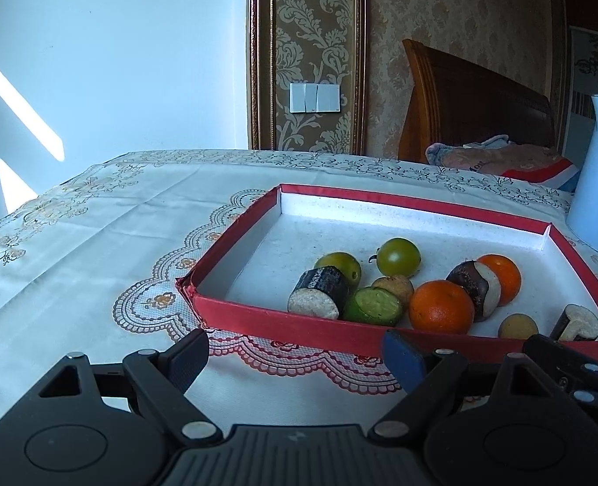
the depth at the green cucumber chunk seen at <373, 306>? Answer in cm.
19 centimetres
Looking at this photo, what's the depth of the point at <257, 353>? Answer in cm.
19 centimetres
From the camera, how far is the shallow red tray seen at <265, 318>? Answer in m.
0.18 metres
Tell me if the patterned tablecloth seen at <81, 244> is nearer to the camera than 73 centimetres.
yes
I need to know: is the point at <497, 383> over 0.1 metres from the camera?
no
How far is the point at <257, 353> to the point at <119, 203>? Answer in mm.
332 millimetres
